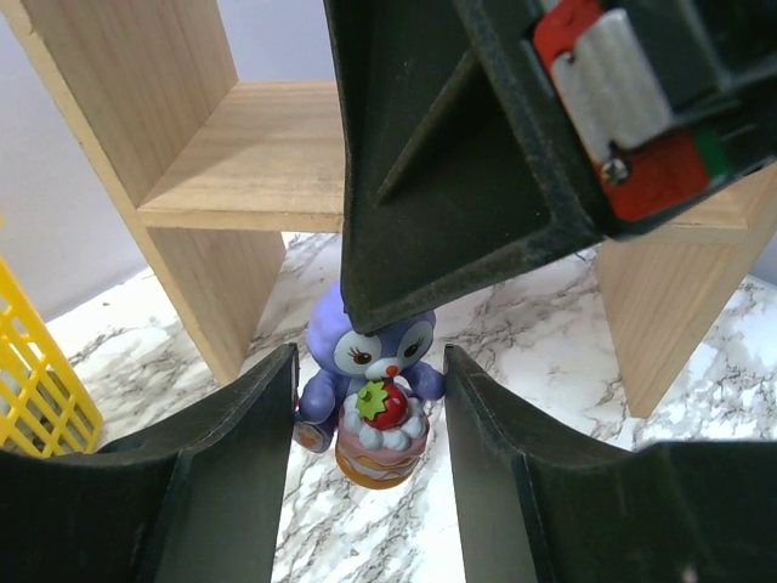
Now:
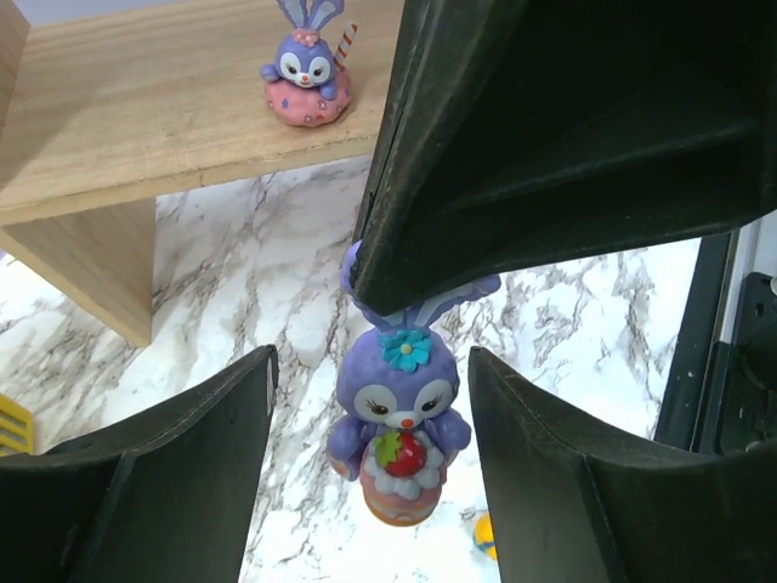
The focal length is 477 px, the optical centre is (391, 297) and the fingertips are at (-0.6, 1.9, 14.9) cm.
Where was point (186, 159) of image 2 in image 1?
[330, 203]
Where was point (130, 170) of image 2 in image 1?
[275, 201]
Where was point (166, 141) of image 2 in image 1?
[317, 184]
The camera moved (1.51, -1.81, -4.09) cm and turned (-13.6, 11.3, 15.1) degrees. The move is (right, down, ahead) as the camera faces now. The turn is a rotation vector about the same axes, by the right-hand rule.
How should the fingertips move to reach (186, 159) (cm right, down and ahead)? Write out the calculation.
In image 1: (330, 203)
Lens distortion: small
With the camera's turn undone = (330, 203) rotated by (13.6, -11.3, -15.1) degrees = (180, 105)
Parallax in y = 105 - 159 = -54 px
Pixels from centre = 105 - 297 = -192 px
Depth = (focal length × move down - pixels from centre × move ahead) / parallax = (477 × (-1.81) - (-192) × (-4.09)) / (-54) = (-863.37 - 785.28) / (-54) = -1648.65 / (-54) = 30.5 cm
Right of the camera ≈ -13.3 cm
Down from the camera ≈ -8.9 cm
Offset = (right, down, depth) - fingertips = (-13.3, -8.9, 30.5) - (-0.6, 1.9, 14.9) = (-12.7, -10.8, 15.6) cm
Between the fingers? no
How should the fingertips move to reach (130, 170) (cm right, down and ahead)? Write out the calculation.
In image 1: (275, 201)
Lens distortion: small
With the camera's turn undone = (275, 201) rotated by (13.6, -11.3, -15.1) degrees = (114, 117)
Parallax in y = 117 - 170 = -53 px
Pixels from centre = 117 - 297 = -180 px
Depth = (focal length × move down - pixels from centre × move ahead) / parallax = (477 × (-1.81) - (-180) × (-4.09)) / (-53) = (-863.37 - 736.2) / (-53) = -1599.57 / (-53) = 30.2 cm
Right of the camera ≈ -16.7 cm
Down from the camera ≈ -8.1 cm
Offset = (right, down, depth) - fingertips = (-16.7, -8.1, 30.2) - (-0.6, 1.9, 14.9) = (-16.1, -10.0, 15.3) cm
Between the fingers? no
